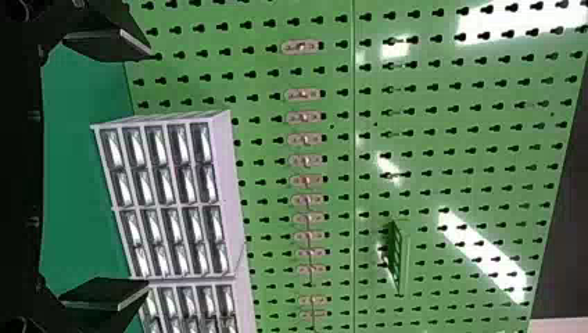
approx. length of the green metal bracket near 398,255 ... 16.7cm.
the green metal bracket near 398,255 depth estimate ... 71.7cm.
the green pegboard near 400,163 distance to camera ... 70.2cm.
